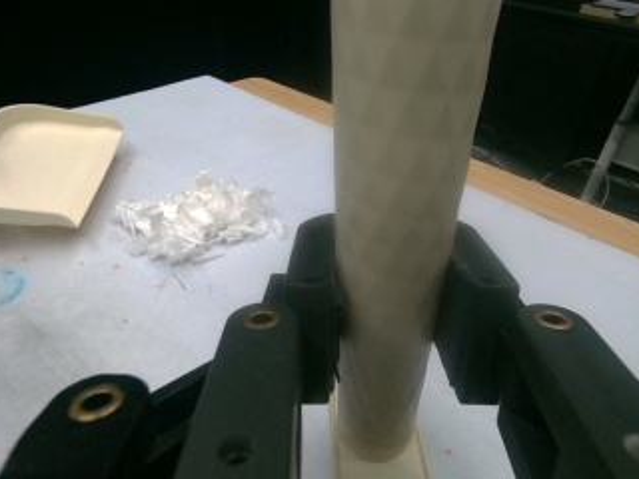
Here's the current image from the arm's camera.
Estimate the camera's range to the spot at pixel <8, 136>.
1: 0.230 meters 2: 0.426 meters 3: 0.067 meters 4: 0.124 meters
2
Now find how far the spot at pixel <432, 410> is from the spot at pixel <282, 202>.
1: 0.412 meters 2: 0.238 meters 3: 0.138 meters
2
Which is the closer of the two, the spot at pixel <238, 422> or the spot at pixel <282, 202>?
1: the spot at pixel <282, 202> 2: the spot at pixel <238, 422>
2
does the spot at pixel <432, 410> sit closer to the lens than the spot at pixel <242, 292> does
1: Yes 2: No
1
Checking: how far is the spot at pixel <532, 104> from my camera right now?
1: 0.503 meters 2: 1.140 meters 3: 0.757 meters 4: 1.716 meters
4
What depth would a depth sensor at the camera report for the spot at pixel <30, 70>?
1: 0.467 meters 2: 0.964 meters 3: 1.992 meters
2
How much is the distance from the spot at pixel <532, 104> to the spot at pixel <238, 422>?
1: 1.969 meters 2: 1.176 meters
1
